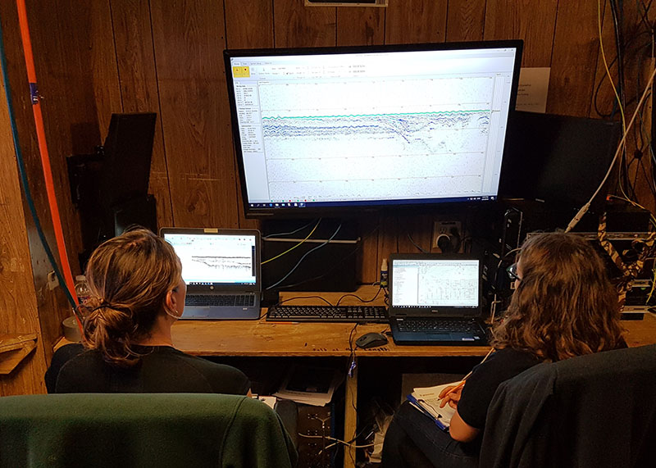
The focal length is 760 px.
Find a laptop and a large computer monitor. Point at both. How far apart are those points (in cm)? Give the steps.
Laptop: pixel (436, 299), depth: about 275.4 cm
Large computer monitor: pixel (369, 124), depth: about 268.4 cm
Offset across the image: about 67.3 cm
Depth offset = 275.4 - 268.4 = 7.0 cm
Straight-line distance = sqrt(offset across the image^2 + depth offset^2) = sqrt(67.3^2 + 7.0^2) = 67.7 cm
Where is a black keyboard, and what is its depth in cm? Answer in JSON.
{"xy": [328, 314], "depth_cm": 276.0}
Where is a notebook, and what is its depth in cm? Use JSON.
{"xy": [218, 271], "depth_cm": 285.6}
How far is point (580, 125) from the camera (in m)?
2.614
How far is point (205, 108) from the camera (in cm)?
288.7
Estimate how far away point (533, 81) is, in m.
2.847
